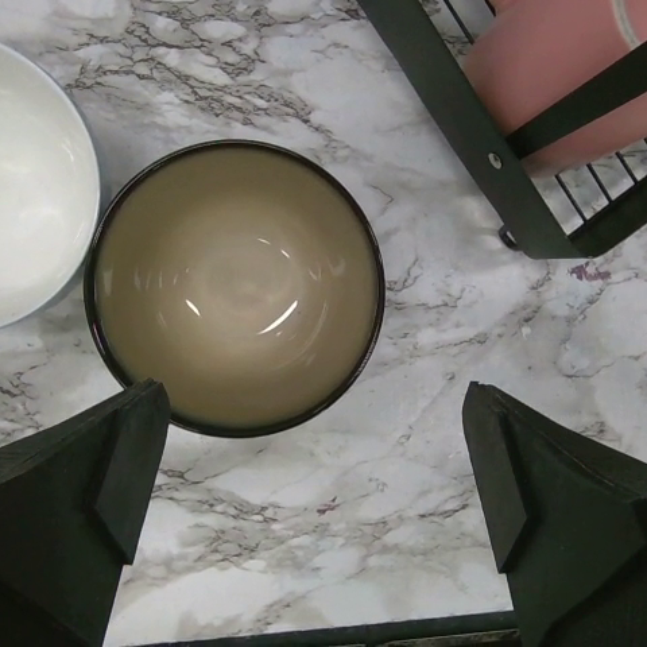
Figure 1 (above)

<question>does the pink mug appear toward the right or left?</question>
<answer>right</answer>
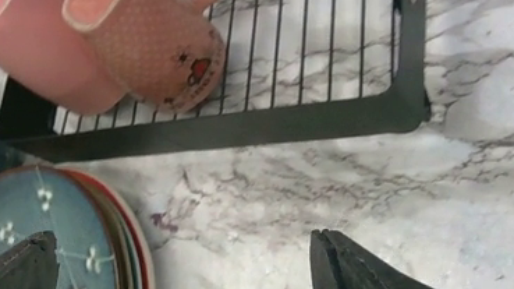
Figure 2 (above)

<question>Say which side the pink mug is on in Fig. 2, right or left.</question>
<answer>left</answer>
